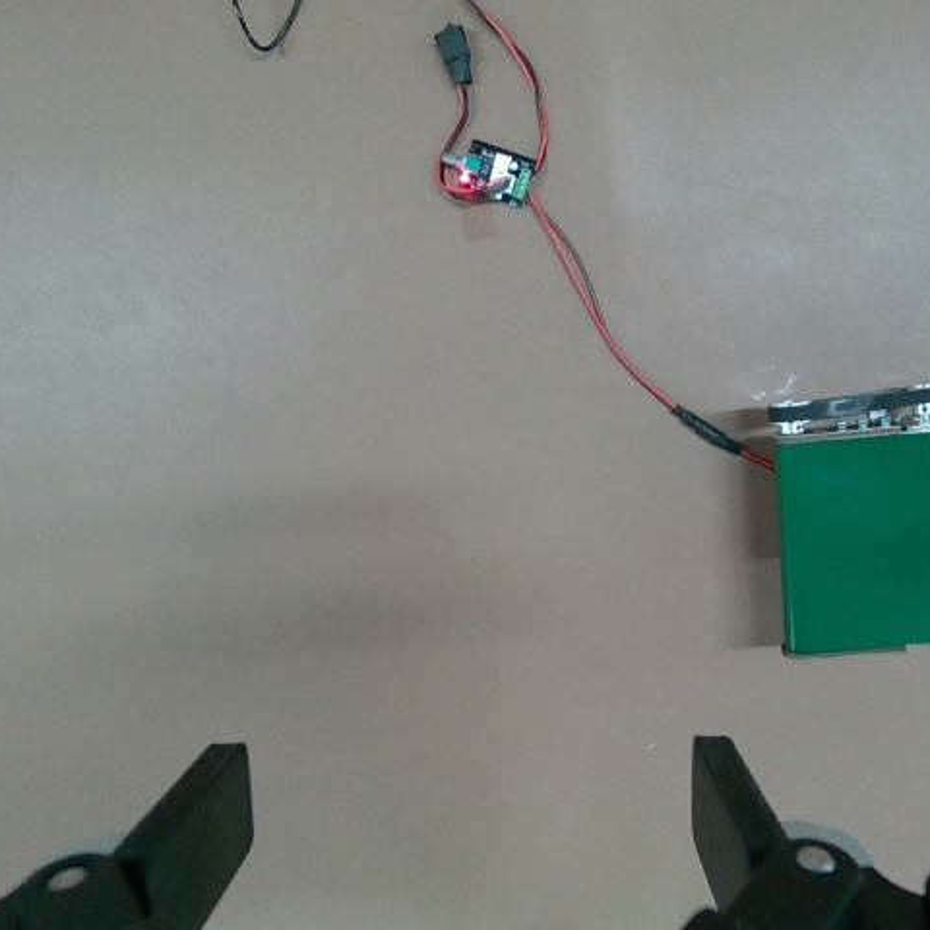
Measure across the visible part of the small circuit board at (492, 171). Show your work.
Actual size ≈ 4.8 cm
Edge pixels: (463, 162), (527, 184)
Apparent size = √((527 - 463)² + (184 - 162)²) = 68 px
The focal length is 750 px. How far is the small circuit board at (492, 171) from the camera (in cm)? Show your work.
Depth = focal length · actual size / apparent size = 750 · 4.8 / 68 = 52.9 cm
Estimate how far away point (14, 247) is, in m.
0.574
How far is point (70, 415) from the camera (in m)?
0.595
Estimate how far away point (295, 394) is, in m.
0.581
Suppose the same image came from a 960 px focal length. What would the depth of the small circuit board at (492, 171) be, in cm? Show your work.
Depth = focal length · actual size / apparent size = 960 · 4.8 / 68 = 67.8 cm
